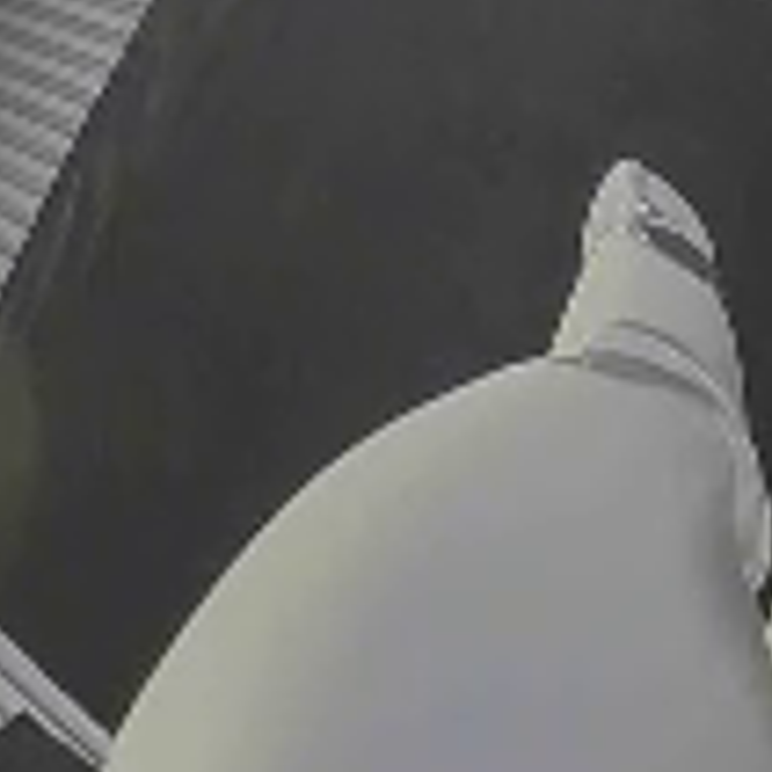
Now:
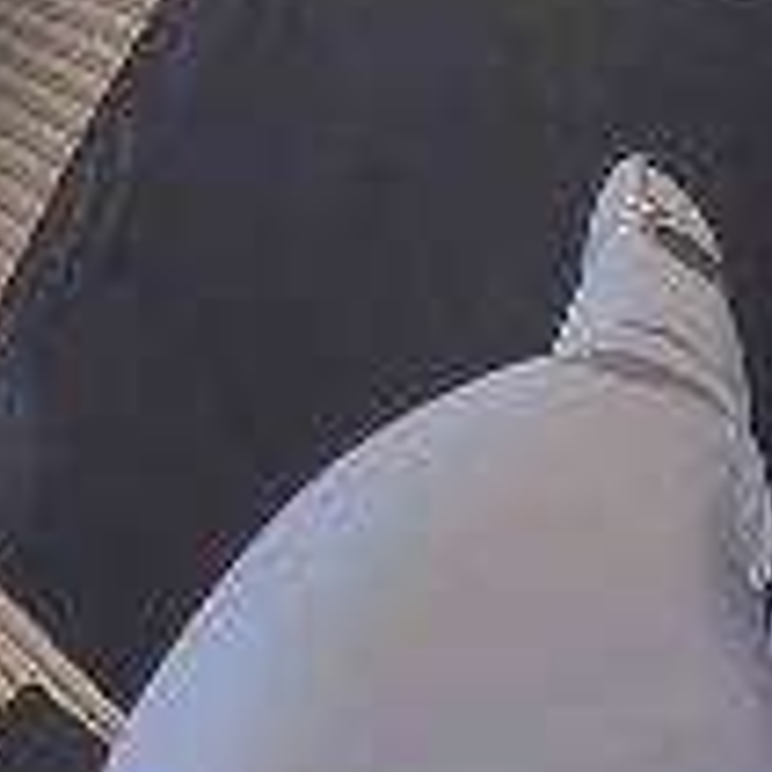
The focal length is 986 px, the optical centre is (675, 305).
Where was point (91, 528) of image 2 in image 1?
[76, 556]
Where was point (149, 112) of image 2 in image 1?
[130, 138]
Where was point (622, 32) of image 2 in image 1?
[601, 38]
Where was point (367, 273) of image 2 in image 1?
[352, 287]
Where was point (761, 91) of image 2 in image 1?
[740, 90]
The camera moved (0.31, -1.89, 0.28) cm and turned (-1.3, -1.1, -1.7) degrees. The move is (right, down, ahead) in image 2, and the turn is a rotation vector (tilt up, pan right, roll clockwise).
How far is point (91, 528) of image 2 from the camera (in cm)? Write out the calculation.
In image 1: (76, 556)
Lens distortion: too large to triangulate
Depth ≈ 89.8 cm
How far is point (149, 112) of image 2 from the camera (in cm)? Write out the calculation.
In image 1: (130, 138)
Lens distortion: too large to triangulate
Depth ≈ 103.5 cm
